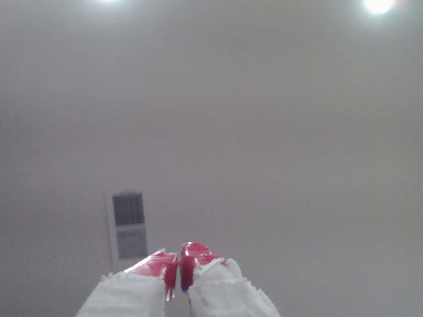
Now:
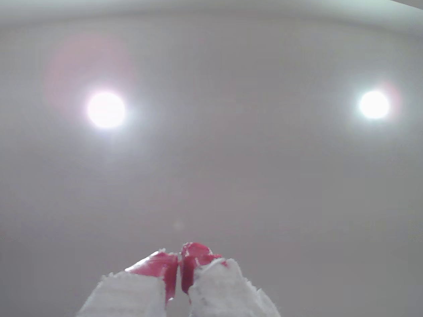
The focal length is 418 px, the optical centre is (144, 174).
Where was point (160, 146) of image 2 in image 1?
[163, 19]
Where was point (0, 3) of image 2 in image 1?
out of view
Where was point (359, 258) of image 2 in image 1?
[363, 147]
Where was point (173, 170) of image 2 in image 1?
[176, 42]
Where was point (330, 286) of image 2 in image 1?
[334, 171]
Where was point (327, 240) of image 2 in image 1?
[331, 124]
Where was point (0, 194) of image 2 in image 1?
[0, 72]
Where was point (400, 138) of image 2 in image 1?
[405, 36]
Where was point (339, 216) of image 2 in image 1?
[344, 102]
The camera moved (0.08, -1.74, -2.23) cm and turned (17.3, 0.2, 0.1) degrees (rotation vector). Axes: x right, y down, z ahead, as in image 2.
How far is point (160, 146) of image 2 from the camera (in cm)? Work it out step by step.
Same point in image 1: (163, 19)
Lens distortion: too large to triangulate
Depth by eye ≈ 158.2 cm
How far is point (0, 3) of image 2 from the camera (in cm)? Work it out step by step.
Same point in image 1: out of view, so can't triangulate
Depth by eye ≈ 155.9 cm
